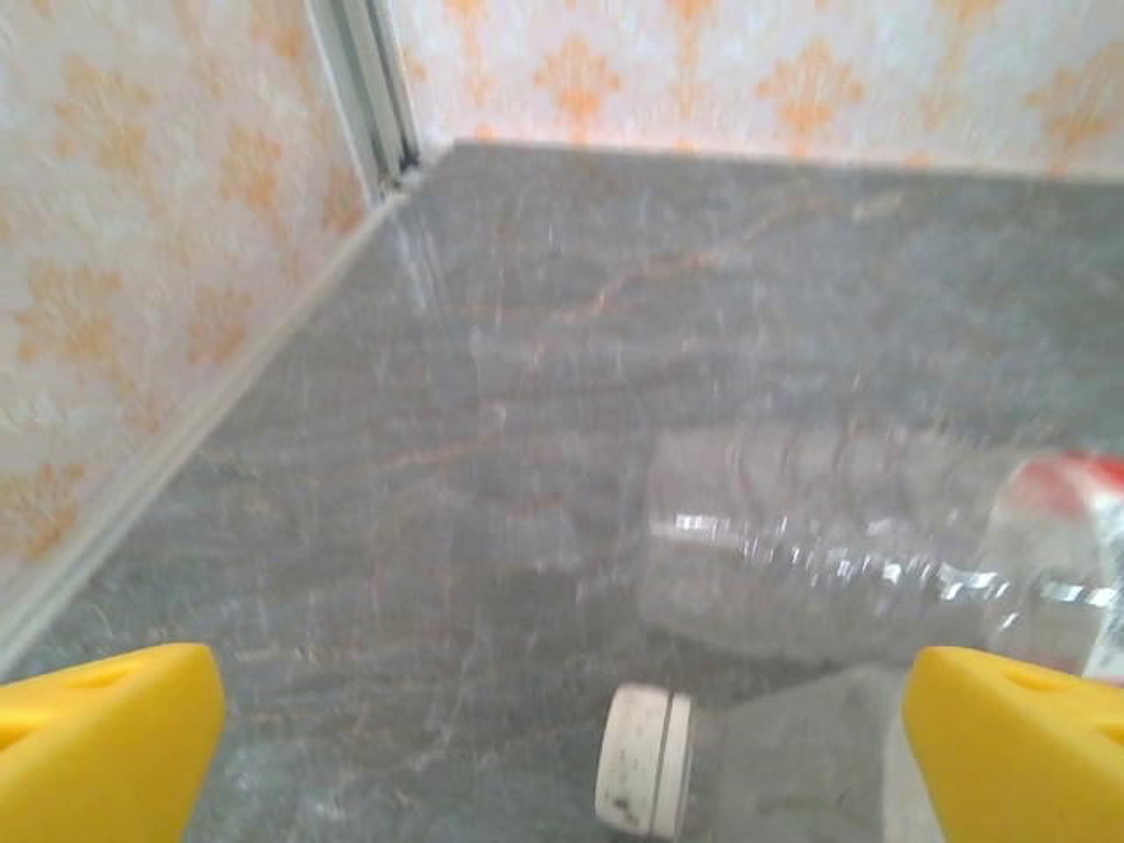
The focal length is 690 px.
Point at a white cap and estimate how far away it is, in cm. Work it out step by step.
Location: (645, 745)
Opposite edges: (601, 755), (688, 767)
Span in the image = √((688 − 601)² + (767 − 755)²) = 88 px
Real span ≈ 1.9 cm
Depth = focal length × real span / span in the image = 690 × 1.9 / 88 = 14.9 cm
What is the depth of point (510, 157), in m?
0.456
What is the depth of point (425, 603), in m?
0.238
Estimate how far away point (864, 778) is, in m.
0.181
